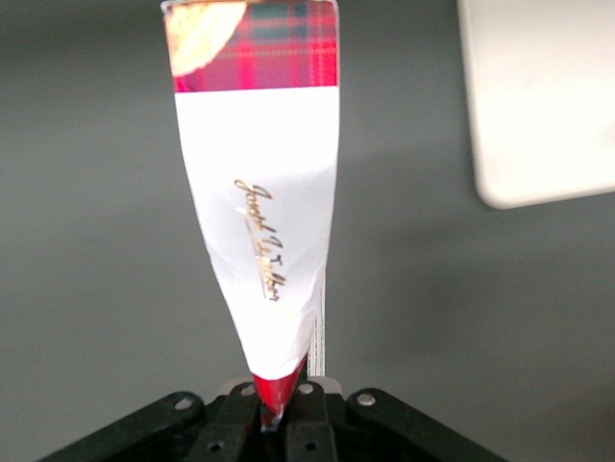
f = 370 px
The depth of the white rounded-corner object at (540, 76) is 413 mm.
